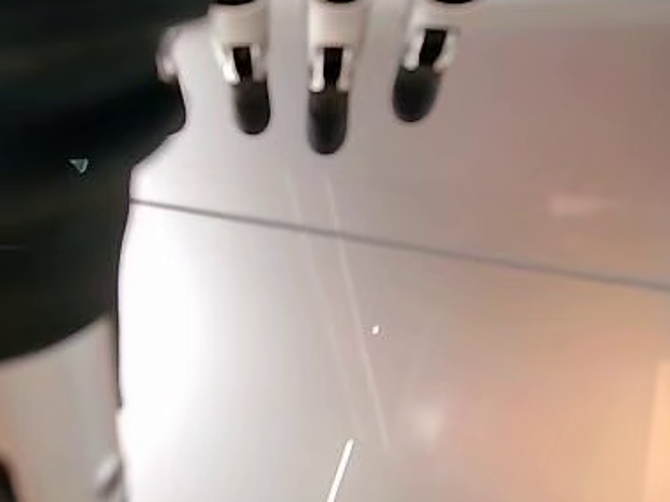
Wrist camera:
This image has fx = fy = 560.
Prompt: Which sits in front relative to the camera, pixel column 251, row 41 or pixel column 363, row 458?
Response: Pixel column 251, row 41.

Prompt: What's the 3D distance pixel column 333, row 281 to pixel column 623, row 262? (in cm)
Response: About 30cm.

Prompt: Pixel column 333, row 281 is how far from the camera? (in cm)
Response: About 68cm.

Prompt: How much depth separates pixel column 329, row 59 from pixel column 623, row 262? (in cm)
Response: About 47cm.

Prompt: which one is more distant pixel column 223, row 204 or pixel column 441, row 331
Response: Pixel column 223, row 204.

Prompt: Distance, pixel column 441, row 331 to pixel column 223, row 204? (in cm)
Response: About 37cm.

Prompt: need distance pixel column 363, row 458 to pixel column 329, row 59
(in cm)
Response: About 44cm.

